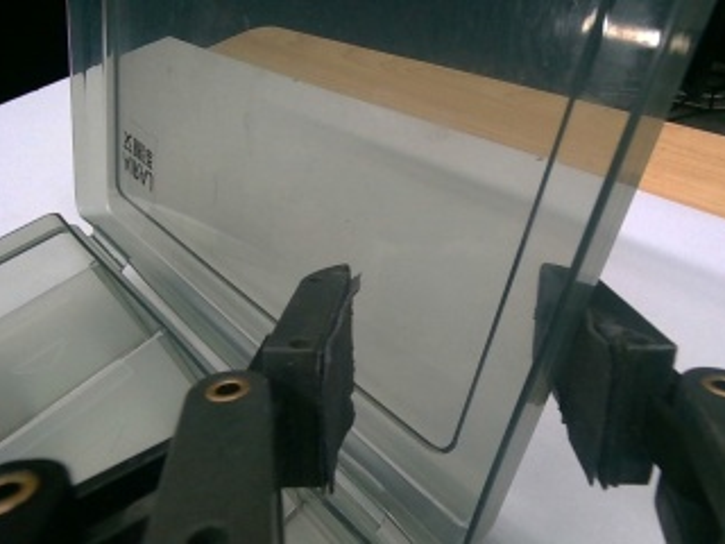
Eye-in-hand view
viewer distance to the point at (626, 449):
0.07 meters
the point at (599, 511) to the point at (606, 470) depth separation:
0.05 meters
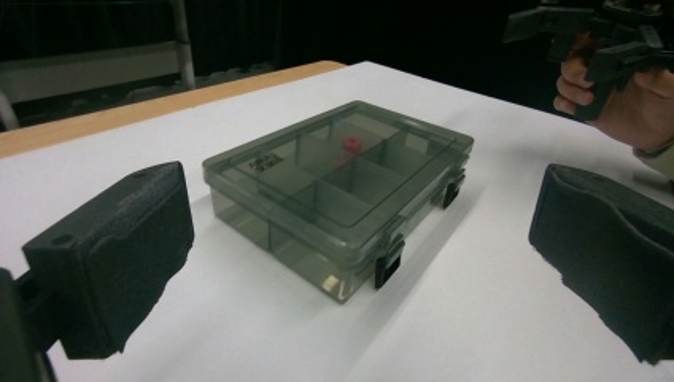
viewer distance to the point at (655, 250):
0.06 meters
